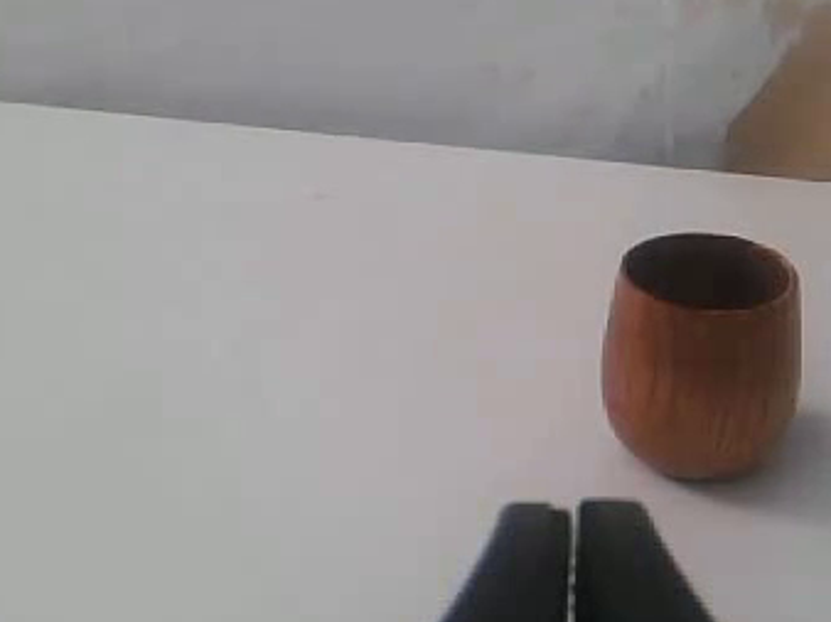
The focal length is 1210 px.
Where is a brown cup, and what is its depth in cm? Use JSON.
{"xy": [699, 372], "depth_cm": 42.6}
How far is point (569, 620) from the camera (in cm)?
9.7
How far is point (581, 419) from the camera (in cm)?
49.8
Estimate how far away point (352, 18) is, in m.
0.769
